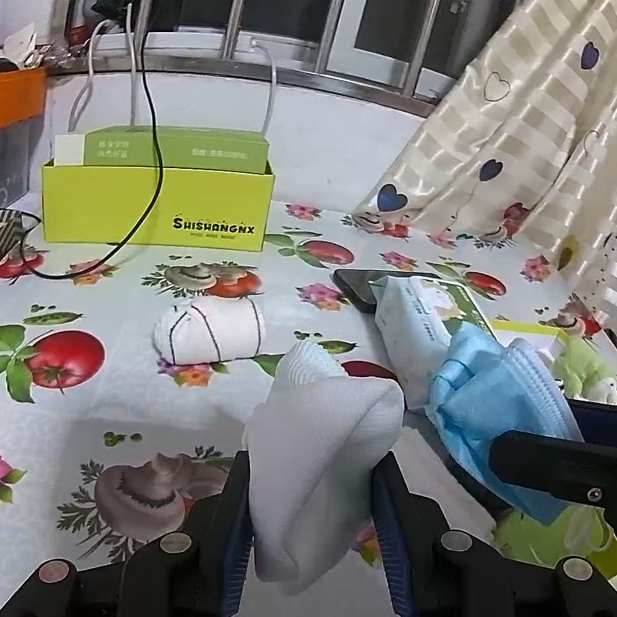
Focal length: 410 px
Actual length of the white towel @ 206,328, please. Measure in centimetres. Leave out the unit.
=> 8.4
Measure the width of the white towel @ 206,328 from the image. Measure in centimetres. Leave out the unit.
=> 4.9
